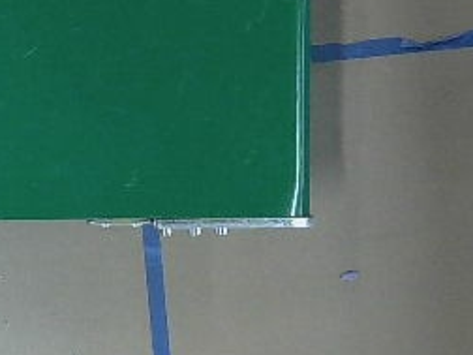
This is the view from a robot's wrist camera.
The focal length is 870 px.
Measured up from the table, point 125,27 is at seven centimetres.
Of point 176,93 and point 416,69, point 176,93 is higher.
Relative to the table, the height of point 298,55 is seven centimetres.
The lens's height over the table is fifty-one centimetres.
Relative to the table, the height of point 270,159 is seven centimetres.
